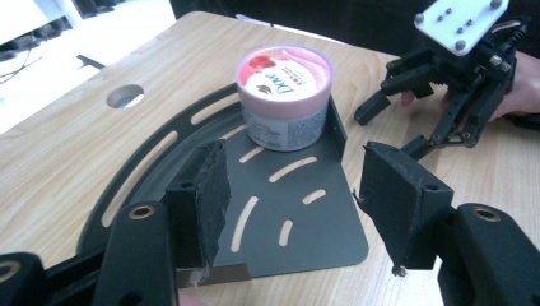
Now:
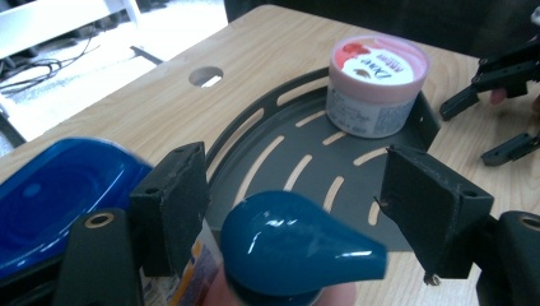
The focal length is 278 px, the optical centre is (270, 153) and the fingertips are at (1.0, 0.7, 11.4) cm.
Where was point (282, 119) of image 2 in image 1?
[200, 138]
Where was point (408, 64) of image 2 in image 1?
[311, 76]
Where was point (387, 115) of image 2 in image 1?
[297, 128]
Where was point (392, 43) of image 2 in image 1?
[299, 54]
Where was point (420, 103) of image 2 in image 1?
[332, 113]
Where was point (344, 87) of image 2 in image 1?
[248, 104]
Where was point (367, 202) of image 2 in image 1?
[279, 221]
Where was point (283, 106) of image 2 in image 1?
[200, 124]
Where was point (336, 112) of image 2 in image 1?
[251, 128]
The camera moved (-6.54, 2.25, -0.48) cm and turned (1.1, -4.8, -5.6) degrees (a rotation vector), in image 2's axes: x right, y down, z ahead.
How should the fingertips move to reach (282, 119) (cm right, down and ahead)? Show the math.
Same point in image 1: (200, 138)
Lens distortion: small
With the camera's turn undone = (200, 138) rotated by (-1.1, 4.8, 5.6) degrees = (226, 138)
Disparity in x = 226 − 282 = -56 px
Pixels from centre = 226 − 270 = -44 px
Depth = (focal length × move right − pixels from centre × move ahead) ÷ disparity = (278 × (-6.54) − (-44) × (-0.48)) ÷ (-56) = (-1818.12 − 21.12) ÷ (-56) = -1839.24 ÷ (-56) = 32.8 cm
Right of the camera = (x − centre x) × depth ÷ focal length = (282 − 270) × 32.8 ÷ 278 = 1.4 cm
Down from the camera = (y − centre y) × depth ÷ focal length = (119 − 153) × 32.8 ÷ 278 = -4.0 cm
From the fingertips = (right, down, depth) − fingertips = (1.4, -4.0, 32.8) − (1.0, 0.7, 11.4) = (0.4, -4.7, 21.4) cm
Between the fingers? no
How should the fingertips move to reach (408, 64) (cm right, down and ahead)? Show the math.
Same point in image 1: (311, 76)
Lens distortion: small
With the camera's turn undone = (311, 76) rotated by (-1.1, 4.8, 5.6) degrees = (342, 86)
Disparity in x = 342 − 408 = -66 px
Pixels from centre = 342 − 270 = 72 px
Depth = (focal length × move right − pixels from centre × move ahead) ÷ disparity = (278 × (-6.54) − 72 × (-0.48)) ÷ (-66) = (-1818.12 − (-34.56)) ÷ (-66) = -1783.56 ÷ (-66) = 27.0 cm
Right of the camera ≈ 13.5 cm
Down from the camera ≈ -8.8 cm
From the fingertips = (right, down, depth) − fingertips = (13.5, -8.8, 27.0) − (1.0, 0.7, 11.4) = (12.5, -9.5, 15.6) cm
Between the fingers? no
